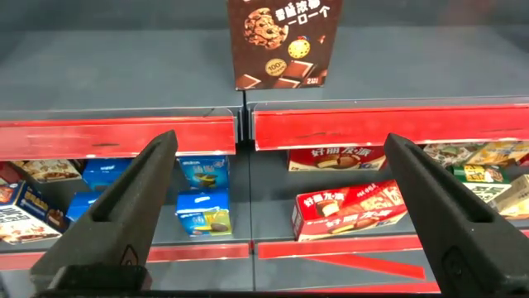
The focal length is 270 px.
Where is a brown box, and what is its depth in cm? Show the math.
Location: (284, 41)
Opposite edges: (231, 45), (333, 45)
Span in pixels = 333 - 231 = 102 px
Actual span ≈ 9.6 cm
Depth = focal length * actual span / span in pixels = 270 * 9.6 / 102 = 25.4 cm
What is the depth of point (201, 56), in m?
0.311
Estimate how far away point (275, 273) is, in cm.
84.6
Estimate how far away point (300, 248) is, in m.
0.603
